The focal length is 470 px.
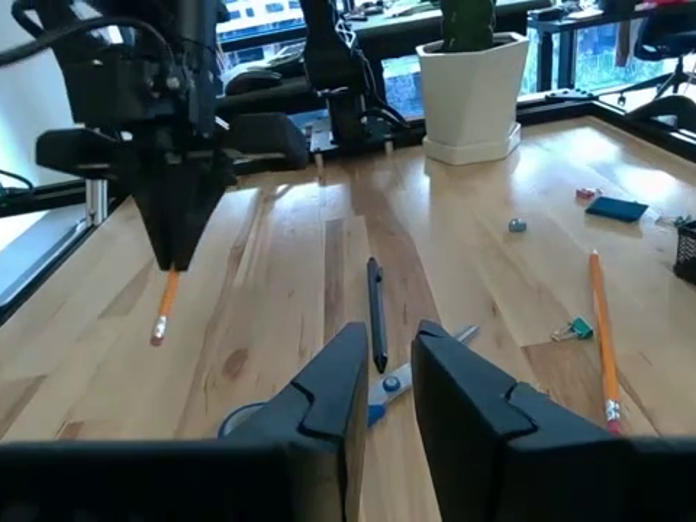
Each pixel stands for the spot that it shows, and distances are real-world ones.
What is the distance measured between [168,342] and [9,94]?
318.1 centimetres

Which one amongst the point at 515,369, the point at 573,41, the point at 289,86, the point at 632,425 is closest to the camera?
the point at 632,425

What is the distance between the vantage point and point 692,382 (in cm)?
27.4

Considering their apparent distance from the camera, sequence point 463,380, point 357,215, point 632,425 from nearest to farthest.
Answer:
point 463,380, point 632,425, point 357,215

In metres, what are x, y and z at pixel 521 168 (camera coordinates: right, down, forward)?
(0.222, -0.118, 0.604)

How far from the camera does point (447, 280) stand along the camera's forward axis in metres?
0.410

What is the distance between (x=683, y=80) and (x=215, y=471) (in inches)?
170.96

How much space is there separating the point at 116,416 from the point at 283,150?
216 millimetres

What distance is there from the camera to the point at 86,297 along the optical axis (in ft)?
1.605

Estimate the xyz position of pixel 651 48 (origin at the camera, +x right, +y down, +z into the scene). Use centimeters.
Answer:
(209.1, -146.4, 321.9)

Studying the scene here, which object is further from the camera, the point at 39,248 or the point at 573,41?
the point at 573,41

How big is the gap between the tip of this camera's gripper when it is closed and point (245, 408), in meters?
0.224

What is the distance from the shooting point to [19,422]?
1.098 feet

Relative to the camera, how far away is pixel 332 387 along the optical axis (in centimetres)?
7.2

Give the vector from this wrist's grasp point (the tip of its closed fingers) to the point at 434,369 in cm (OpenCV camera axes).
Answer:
(0.4, 0.0, -2.4)

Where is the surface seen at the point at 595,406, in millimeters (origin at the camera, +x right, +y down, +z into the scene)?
(144, 85, 272)

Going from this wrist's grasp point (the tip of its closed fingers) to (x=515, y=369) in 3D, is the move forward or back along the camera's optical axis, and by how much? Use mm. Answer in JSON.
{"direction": "forward", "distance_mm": 198}

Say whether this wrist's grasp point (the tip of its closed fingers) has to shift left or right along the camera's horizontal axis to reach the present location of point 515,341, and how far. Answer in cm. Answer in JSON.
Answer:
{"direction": "right", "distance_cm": 10.6}

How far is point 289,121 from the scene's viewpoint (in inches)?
12.81

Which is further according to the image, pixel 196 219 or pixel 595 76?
pixel 595 76

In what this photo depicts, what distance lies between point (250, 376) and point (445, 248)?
8.82 inches

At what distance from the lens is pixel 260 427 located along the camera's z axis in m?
0.061

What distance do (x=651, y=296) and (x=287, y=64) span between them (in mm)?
961

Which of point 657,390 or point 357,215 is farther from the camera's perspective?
point 357,215

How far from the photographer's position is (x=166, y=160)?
0.305 m

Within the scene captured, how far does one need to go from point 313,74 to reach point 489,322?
0.456 m

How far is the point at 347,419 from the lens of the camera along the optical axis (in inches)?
2.49
